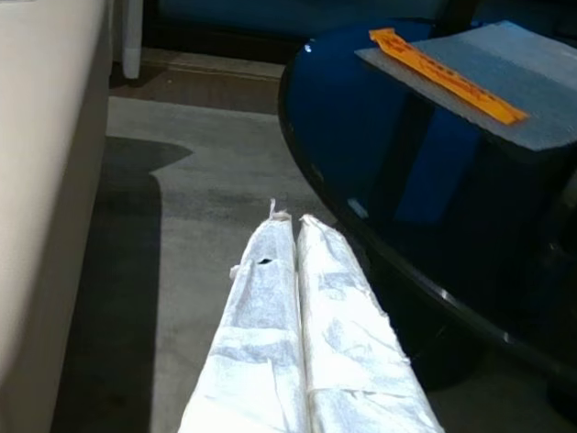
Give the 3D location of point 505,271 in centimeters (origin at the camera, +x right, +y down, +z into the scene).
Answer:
(19.6, 5.1, 55.6)

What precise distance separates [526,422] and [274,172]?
765 millimetres

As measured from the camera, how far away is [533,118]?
2.766 feet

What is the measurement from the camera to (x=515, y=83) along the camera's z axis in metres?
0.94

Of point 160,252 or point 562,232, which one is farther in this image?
point 160,252

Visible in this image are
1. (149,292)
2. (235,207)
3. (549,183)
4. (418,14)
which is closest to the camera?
(549,183)

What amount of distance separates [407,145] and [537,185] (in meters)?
0.15

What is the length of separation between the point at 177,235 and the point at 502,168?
66.4cm

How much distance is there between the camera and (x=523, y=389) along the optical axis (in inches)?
40.93

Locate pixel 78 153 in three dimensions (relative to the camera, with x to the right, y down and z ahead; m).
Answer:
(-0.235, -0.070, 0.653)

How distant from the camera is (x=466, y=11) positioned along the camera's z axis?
1.95 meters

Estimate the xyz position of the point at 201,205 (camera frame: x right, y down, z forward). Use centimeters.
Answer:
(-19.1, -2.3, 127.8)

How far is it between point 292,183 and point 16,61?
82.5 cm

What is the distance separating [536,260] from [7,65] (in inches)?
23.21

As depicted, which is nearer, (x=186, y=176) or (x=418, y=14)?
(x=186, y=176)

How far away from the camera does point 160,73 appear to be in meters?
1.75

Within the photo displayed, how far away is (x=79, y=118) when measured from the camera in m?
0.65

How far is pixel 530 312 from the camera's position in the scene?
20.21 inches

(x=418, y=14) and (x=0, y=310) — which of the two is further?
(x=418, y=14)

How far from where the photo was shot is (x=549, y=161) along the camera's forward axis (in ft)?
2.48

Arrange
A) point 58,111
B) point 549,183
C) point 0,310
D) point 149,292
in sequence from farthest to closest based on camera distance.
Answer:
point 149,292, point 549,183, point 58,111, point 0,310

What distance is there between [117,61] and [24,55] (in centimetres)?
108.7

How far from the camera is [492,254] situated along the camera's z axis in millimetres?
573
